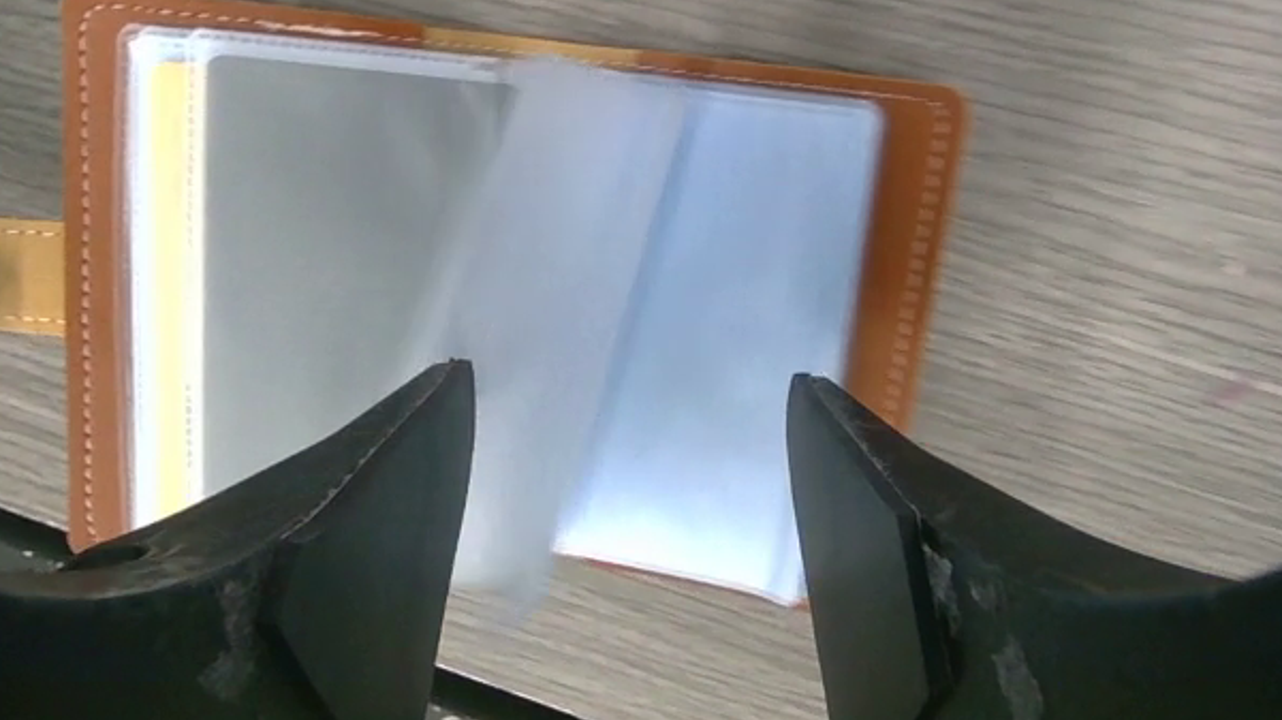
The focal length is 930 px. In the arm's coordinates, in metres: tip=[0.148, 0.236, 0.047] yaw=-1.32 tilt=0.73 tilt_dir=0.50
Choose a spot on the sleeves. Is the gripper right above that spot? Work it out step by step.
Sleeves: at (347, 259)
Where the gripper would land: (647, 364)
Offset right in the image ~ -0.054 m
Offset up in the image ~ 0.019 m
Image right, in the arm's axes = (cos(yaw), sin(yaw)) = (cos(-1.32), sin(-1.32)) = (0.248, -0.969)
Image up, in the arm's axes = (-sin(yaw), cos(yaw)) = (0.969, 0.248)
Move = offset right * image right + offset up * image up = -0.054 * (0.248, -0.969) + 0.019 * (0.969, 0.248) = (0.005, 0.057) m
Target = tip + move = (0.148, 0.236) + (0.005, 0.057) = (0.153, 0.293) m
Distance to move = sqrt(0.005**2 + 0.057**2) = 0.057 m
Lined up (within 0.02 m)? 0.057 >= 0.02, so no
